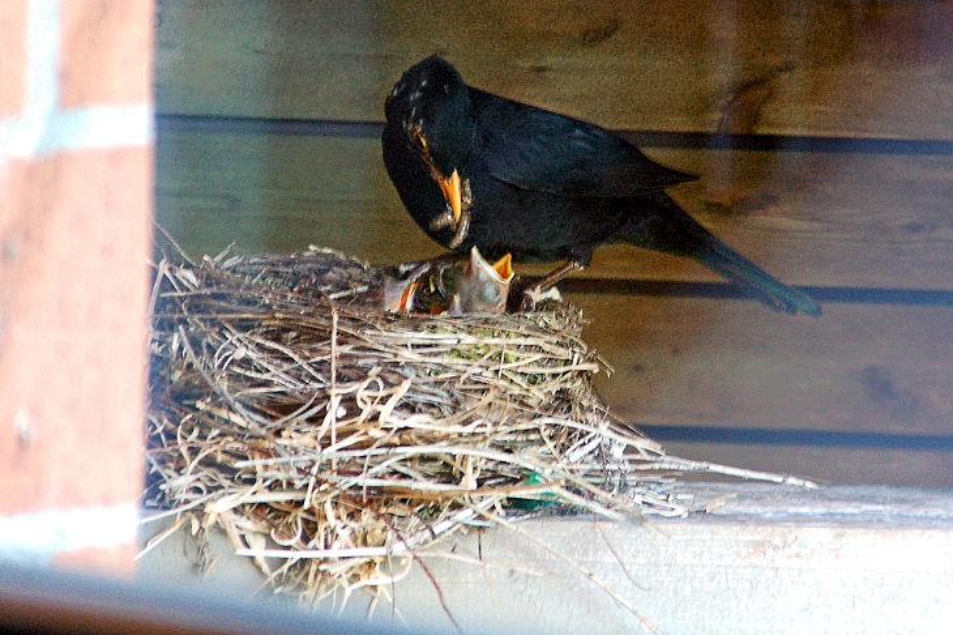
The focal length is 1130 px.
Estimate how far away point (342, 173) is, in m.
0.58
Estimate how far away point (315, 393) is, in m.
0.40
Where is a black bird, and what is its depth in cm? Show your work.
Position in the image: (541, 184)
Edges: (384, 114), (819, 306)
Size in the image = √((819 − 384)² + (306 − 114)²) = 475 px
True size ≈ 23.0 cm
Distance = focal length × true size ÷ size in the image = 1130 × 23.0 ÷ 475 = 54.7 cm
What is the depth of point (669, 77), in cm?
56.8
